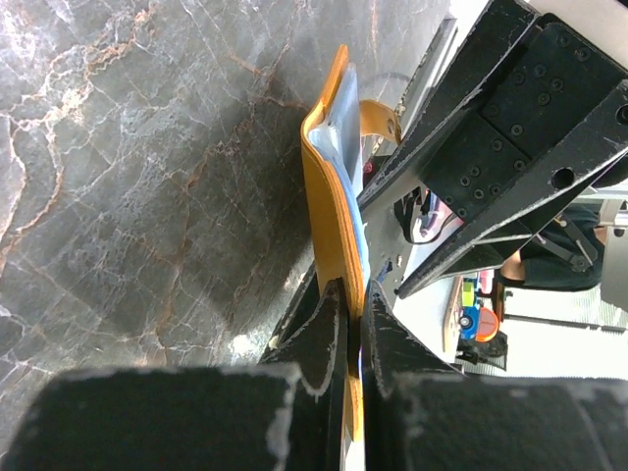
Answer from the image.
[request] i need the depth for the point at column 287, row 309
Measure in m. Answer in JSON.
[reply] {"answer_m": 0.223}
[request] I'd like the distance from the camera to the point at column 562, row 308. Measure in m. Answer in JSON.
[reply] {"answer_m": 4.148}
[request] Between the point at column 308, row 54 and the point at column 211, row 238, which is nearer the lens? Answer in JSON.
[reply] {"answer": "point at column 211, row 238"}
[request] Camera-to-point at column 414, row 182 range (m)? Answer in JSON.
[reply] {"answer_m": 0.209}
